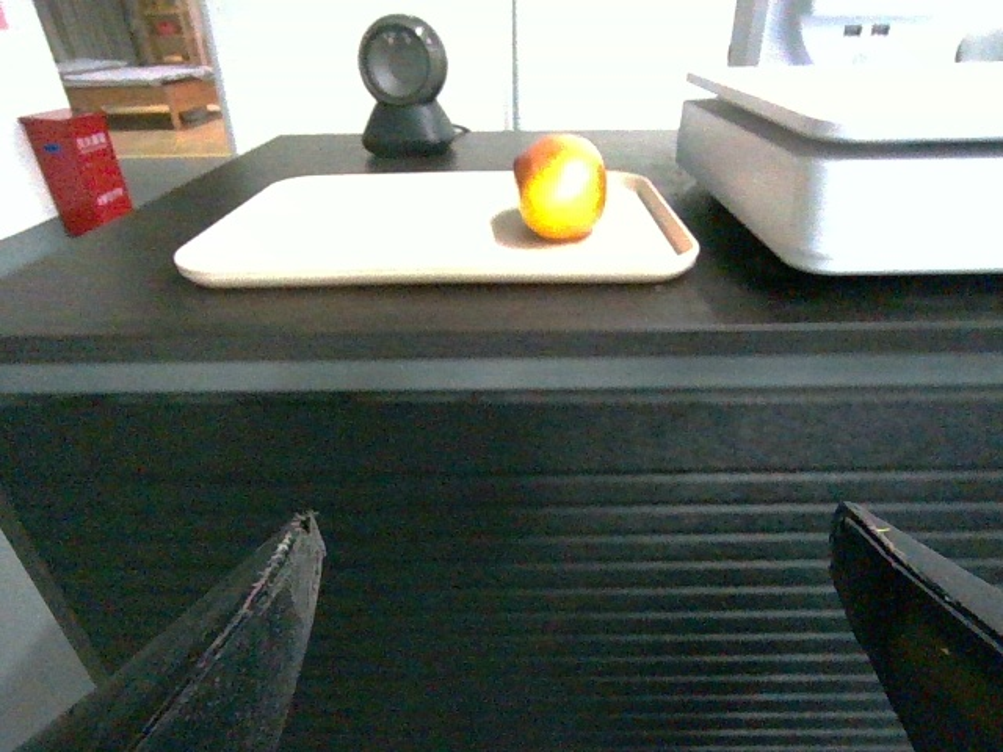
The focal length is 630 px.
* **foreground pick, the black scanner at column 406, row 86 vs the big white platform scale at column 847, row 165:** The big white platform scale
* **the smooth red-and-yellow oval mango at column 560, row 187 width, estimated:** 5.6cm
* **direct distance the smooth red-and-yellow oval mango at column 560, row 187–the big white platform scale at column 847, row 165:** 16.1cm
